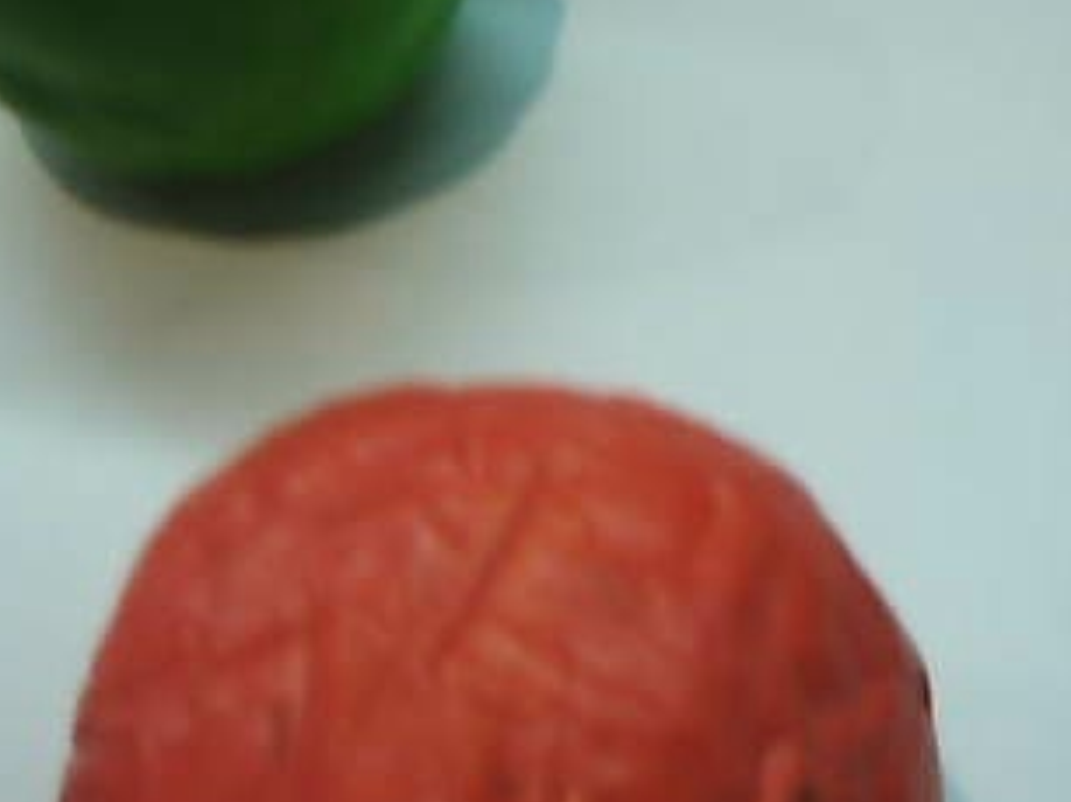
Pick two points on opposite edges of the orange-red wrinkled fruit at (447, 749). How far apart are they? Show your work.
Physical size ≈ 6.5 cm
Edge pixels: (75, 749), (932, 749)
Apparent size = 932 - 75 = 857 px
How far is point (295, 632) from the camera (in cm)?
11.2
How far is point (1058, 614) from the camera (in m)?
0.187
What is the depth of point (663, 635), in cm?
11.2
